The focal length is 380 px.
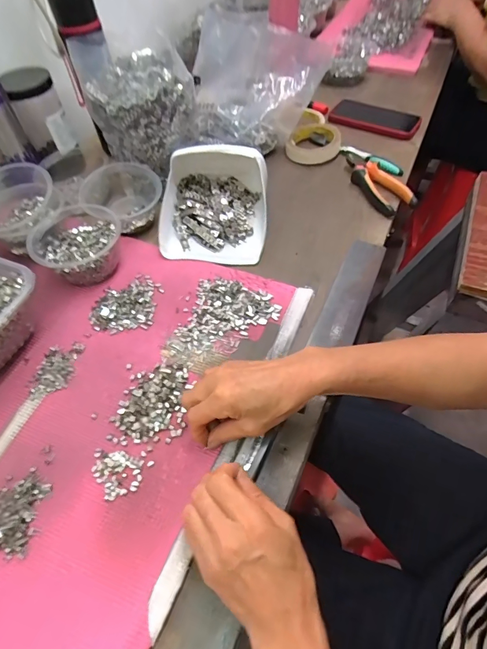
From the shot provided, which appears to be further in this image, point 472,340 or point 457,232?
point 457,232

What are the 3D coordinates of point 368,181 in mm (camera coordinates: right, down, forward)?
(200, -229, 606)

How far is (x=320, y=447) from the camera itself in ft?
1.736

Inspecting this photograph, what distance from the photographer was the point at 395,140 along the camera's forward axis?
0.716 m

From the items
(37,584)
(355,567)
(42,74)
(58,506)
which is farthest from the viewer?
(42,74)

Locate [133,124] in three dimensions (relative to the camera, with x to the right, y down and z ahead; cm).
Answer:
(-15.5, -28.3, 53.6)

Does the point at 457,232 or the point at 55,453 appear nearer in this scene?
the point at 55,453

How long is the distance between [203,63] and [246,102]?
0.349 feet

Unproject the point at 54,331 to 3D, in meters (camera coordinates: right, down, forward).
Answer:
(-0.238, 0.008, 0.476)

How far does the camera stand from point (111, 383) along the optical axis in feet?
1.411

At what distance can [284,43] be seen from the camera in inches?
24.08

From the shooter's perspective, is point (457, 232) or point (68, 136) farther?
point (457, 232)

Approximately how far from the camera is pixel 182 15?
2.930ft

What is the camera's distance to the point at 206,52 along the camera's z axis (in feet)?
2.121

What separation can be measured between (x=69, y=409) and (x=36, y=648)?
7.90 inches

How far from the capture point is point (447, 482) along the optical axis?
0.478 metres

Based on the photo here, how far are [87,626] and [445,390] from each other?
36.7 centimetres

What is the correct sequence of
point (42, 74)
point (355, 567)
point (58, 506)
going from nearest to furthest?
1. point (58, 506)
2. point (355, 567)
3. point (42, 74)

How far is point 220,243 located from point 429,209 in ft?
3.728

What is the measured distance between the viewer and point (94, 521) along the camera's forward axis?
1.147 feet

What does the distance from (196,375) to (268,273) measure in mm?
183

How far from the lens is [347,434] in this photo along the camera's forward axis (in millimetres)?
516

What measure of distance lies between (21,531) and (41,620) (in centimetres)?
7.4
